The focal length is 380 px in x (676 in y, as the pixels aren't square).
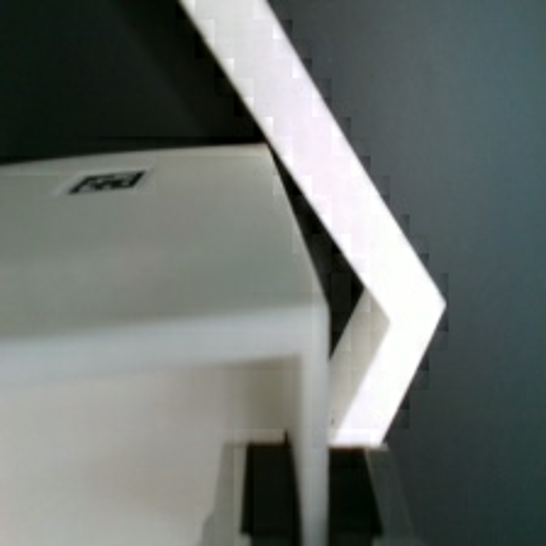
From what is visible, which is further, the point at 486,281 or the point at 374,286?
the point at 486,281

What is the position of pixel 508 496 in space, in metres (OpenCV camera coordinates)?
(0.143, 0.079, 0.239)

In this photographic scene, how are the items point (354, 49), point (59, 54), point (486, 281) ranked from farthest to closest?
point (486, 281) → point (354, 49) → point (59, 54)

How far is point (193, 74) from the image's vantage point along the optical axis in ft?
0.562

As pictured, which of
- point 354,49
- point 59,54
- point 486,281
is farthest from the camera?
point 486,281

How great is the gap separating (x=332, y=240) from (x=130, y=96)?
0.331 feet

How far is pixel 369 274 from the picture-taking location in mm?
169

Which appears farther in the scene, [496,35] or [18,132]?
[496,35]

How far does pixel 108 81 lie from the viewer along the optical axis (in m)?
0.165

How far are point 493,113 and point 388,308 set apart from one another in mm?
87

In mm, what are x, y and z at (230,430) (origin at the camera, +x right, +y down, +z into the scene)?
(-17, 33, 139)

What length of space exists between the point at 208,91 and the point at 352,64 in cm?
6.8

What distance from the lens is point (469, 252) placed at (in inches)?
8.24

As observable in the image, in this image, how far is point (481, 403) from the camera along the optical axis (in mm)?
225

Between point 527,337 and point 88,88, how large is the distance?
0.243 metres

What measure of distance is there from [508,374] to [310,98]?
0.523 ft

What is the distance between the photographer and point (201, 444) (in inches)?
5.47

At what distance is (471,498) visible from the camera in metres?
0.234

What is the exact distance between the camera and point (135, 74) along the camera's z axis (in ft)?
0.548

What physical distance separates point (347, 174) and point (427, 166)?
0.061 meters

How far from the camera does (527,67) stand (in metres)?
0.199

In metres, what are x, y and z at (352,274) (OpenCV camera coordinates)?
(0.039, 0.002, 0.197)
